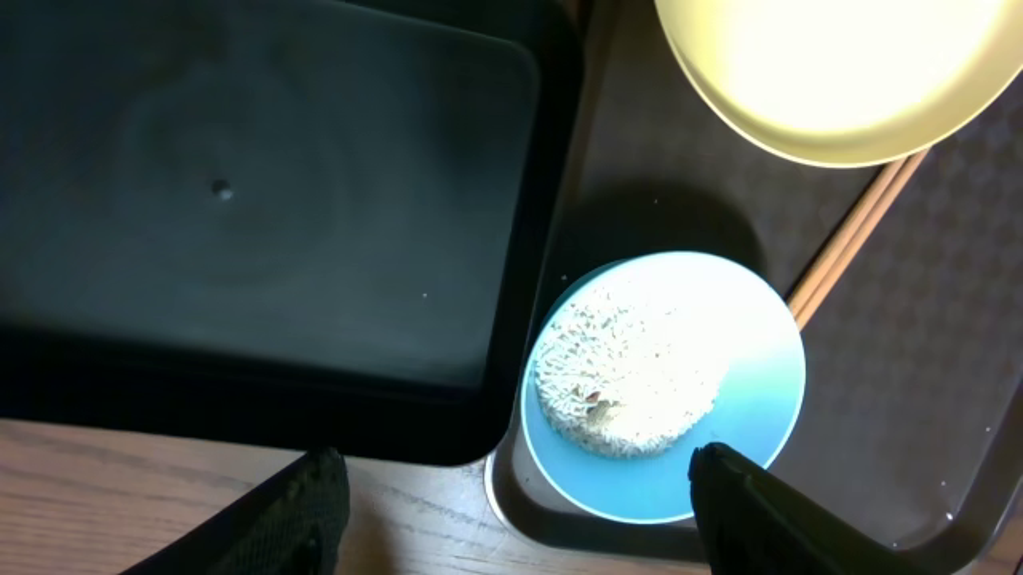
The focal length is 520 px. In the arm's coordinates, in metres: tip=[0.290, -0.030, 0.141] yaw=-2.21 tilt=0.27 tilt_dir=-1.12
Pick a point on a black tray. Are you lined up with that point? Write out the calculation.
Black tray: at (282, 160)
Going straight down, the gripper lands at: (472, 291)
Gap right in the picture ≈ -0.080 m
Gap up in the picture ≈ 0.058 m
Picture right, in the arm's axes = (cos(yaw), sin(yaw)) = (cos(-2.21), sin(-2.21)) = (-0.597, -0.803)
Picture up, in the arm's axes = (-sin(yaw), cos(yaw)) = (0.803, -0.597)
Move = gap right · picture right + gap up · picture up = -0.080 · (-0.597, -0.803) + 0.058 · (0.803, -0.597) = (0.094, 0.030) m
New position = tip + move = (0.290, -0.030) + (0.094, 0.030) = (0.384, 0.000) m
Distance to move = √(0.094² + 0.030²) = 0.099 m
Lined up (within 0.02 m)? 0.099 ≥ 0.02, so no
